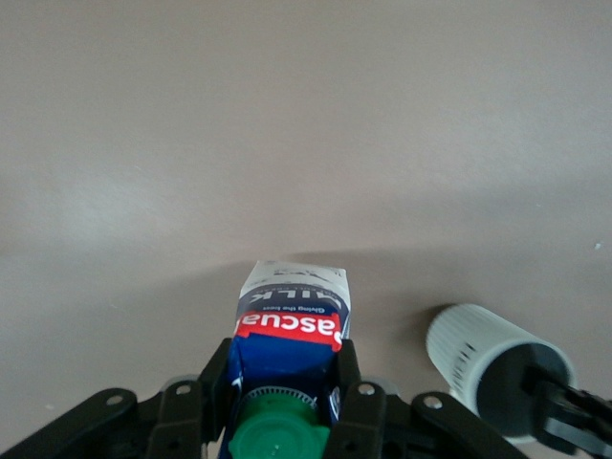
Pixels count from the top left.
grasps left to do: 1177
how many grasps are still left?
There are 1177 grasps left to do.

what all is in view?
A blue and white milk carton with a green cap, a white ribbed cup-like container, and black gripper parts are in view.

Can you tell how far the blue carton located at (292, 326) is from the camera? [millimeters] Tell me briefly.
Maybe 148 millimetres.

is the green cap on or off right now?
The green cap is on.

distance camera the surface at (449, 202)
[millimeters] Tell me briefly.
I'd say 368 millimetres.

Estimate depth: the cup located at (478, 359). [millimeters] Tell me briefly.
270 millimetres or so.

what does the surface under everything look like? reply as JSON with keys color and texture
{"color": "beige-grey", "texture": "smooth"}

